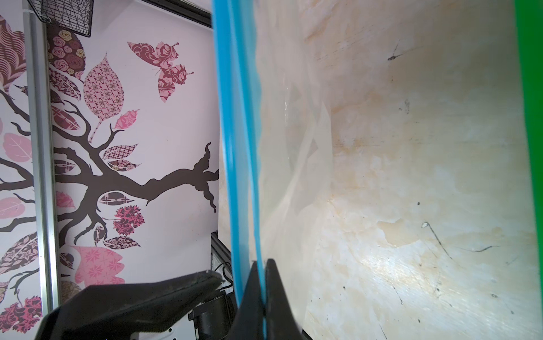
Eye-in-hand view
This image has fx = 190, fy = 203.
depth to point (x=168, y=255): 659mm
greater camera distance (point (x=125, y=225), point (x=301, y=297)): point (x=125, y=225)
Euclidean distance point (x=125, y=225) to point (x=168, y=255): 168mm
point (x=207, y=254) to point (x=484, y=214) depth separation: 572mm
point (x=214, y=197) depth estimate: 741mm
